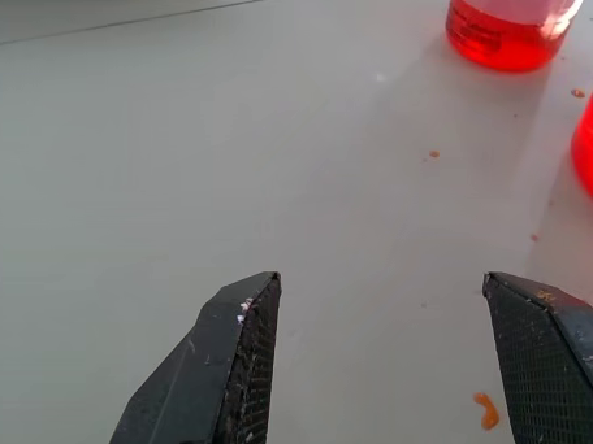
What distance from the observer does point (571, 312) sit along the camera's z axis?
72 mm

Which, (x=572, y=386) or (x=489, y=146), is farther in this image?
(x=489, y=146)

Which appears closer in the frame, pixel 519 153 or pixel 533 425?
pixel 533 425

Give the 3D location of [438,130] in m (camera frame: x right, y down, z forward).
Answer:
(0.068, -0.044, 0.243)

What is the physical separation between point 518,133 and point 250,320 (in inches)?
8.22

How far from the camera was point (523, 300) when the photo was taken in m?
0.080

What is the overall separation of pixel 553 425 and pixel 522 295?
0.070 ft

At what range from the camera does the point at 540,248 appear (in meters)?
0.198

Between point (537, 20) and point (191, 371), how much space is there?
26.0 centimetres

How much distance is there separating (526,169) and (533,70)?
8.1 cm

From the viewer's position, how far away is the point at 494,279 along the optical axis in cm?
9.6

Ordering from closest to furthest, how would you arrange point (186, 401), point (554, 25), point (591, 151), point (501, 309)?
point (186, 401) → point (501, 309) → point (591, 151) → point (554, 25)

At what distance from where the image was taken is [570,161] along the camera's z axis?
0.230 m

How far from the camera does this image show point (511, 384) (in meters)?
0.087

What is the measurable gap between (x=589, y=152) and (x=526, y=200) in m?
0.032

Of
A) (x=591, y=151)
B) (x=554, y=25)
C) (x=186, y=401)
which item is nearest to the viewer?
(x=186, y=401)

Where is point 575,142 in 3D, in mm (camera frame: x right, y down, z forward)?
(124, -36, 221)

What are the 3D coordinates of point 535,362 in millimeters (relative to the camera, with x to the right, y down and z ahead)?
(37, 22, 75)

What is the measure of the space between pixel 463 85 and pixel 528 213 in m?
0.089

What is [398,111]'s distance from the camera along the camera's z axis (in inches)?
9.94

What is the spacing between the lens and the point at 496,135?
241 mm

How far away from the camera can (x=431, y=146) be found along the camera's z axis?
236 mm

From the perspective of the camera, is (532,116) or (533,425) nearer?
(533,425)
